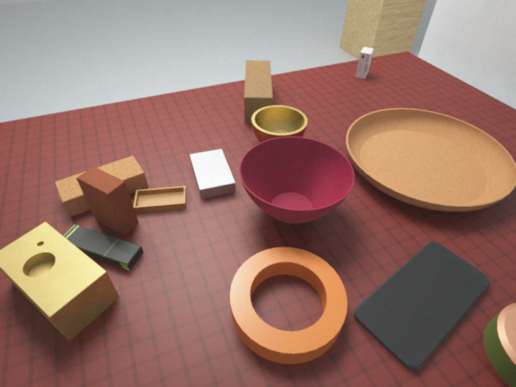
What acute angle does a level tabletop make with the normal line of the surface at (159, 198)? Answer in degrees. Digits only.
90
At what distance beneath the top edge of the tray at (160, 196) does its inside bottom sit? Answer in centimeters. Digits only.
0.8
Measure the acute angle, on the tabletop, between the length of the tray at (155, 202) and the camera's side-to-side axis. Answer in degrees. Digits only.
8
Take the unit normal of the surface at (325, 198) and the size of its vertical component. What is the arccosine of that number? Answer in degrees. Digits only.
51
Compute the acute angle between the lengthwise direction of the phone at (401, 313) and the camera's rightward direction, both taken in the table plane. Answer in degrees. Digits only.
39
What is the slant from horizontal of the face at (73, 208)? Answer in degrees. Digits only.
90
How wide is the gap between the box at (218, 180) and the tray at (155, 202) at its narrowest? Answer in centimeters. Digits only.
1.6
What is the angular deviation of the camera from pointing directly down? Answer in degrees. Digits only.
46
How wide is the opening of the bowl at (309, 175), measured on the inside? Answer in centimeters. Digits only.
13.3
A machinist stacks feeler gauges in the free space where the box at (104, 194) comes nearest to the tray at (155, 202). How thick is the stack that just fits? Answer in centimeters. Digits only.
1.0
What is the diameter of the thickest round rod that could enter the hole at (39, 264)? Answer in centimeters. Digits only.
2.9
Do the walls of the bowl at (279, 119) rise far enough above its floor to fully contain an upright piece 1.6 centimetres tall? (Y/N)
Y.
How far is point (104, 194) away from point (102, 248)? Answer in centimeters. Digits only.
6.3
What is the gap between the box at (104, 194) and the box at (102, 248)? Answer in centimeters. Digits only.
1.3
